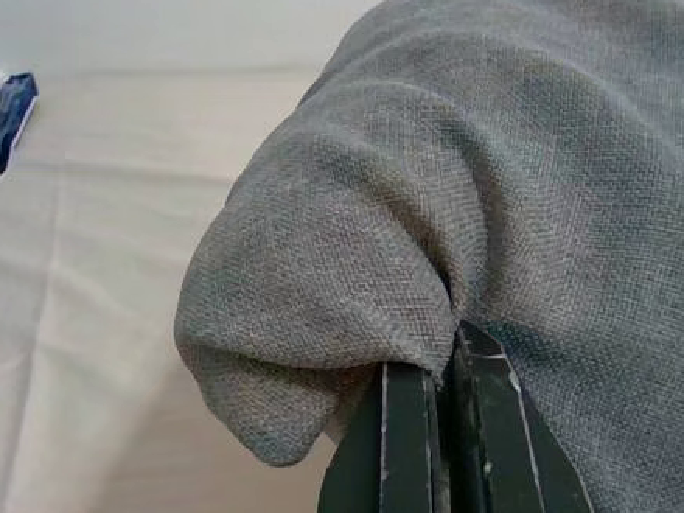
point (190, 286) depth (m) = 0.110
lens-to-point (683, 476) distance (m) = 0.088
lens-to-point (238, 328) distance (m) = 0.098
point (58, 378) z distance from camera (m) = 0.523
direct distance point (104, 331)–point (58, 378) (m) = 0.053
